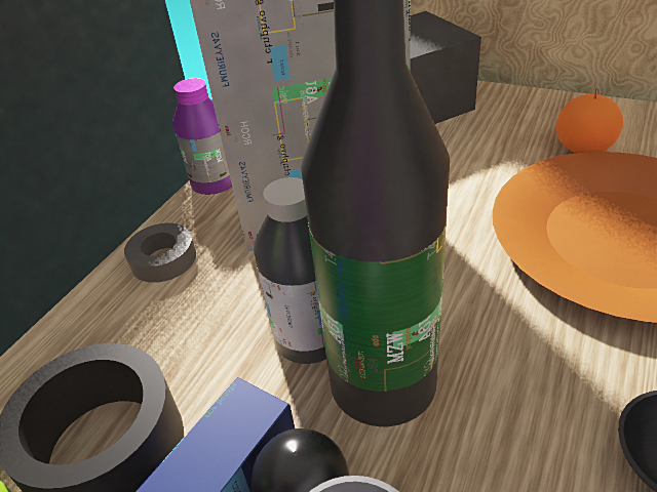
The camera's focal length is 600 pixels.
Quick one: depth of the spot at pixel (479, 261), in cm? No need to be exact. Write numbers in words. -> fifty-one centimetres
Checking: how far is the bottle located at (290, 274) from my camera right now, in cm? No need to be exact. Write numbers in words. -> thirty-eight centimetres
What is the distance between the camera and the spot at pixel (321, 269), in cm? No need to be exact. Write numbers in words. -> thirty-three centimetres
Of the spot at pixel (604, 175) and the spot at pixel (292, 116), which lies nearer to the camera? -> the spot at pixel (292, 116)
Depth check: which is nearer the camera, the spot at pixel (625, 137) or the spot at pixel (372, 93)? -> the spot at pixel (372, 93)
From the camera's point of view, is the spot at pixel (356, 356) more than 20 centimetres away? Answer yes or no. -> yes
I want to know how far the spot at pixel (292, 116) is from the bottle located at (290, 274). I need it in cm. No need to be exact. Write numbers in words. -> fifteen centimetres
